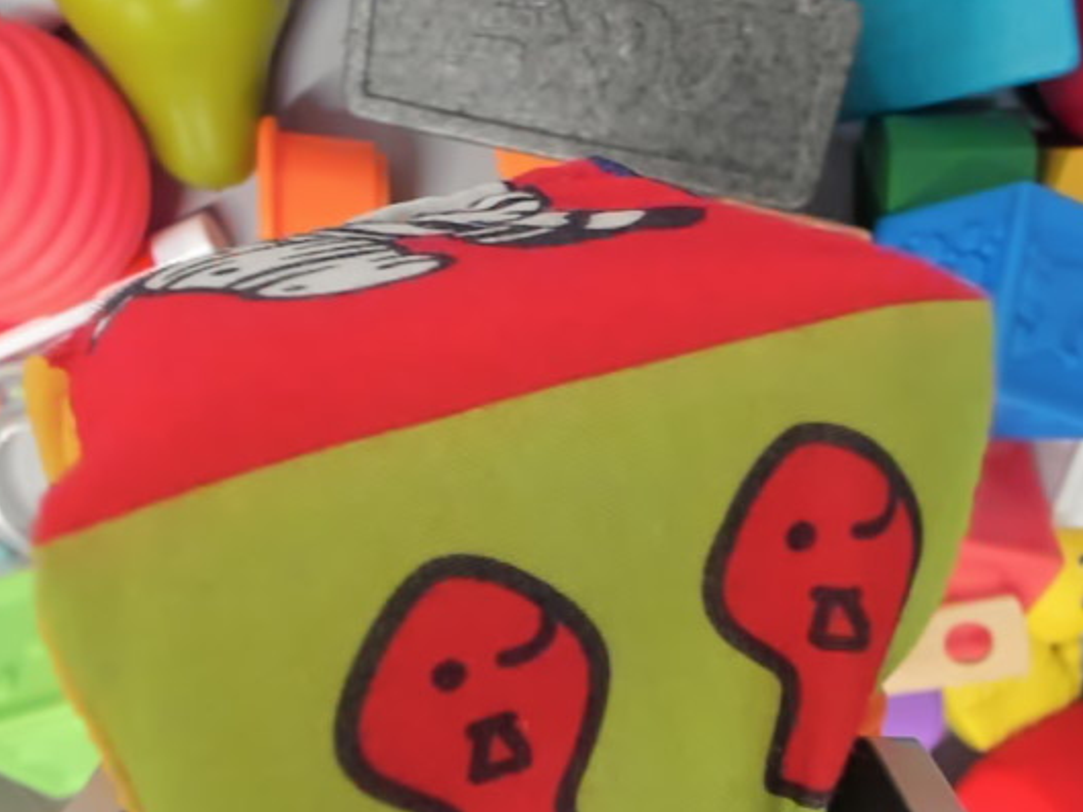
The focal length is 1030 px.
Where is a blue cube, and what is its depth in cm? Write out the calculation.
Position in the image: (1073, 277)
Opposite edges: (1023, 185), (1023, 438)
Size in pixels = 438 - 185 = 253 px
True size ~ 6.9 cm
Depth = focal length * true size / size in pixels = 1030 * 6.9 / 253 = 28.1 cm
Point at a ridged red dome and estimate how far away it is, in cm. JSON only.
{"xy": [21, 150], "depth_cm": 26.2}
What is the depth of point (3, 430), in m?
0.34
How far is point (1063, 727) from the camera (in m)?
0.35
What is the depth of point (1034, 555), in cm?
29.7
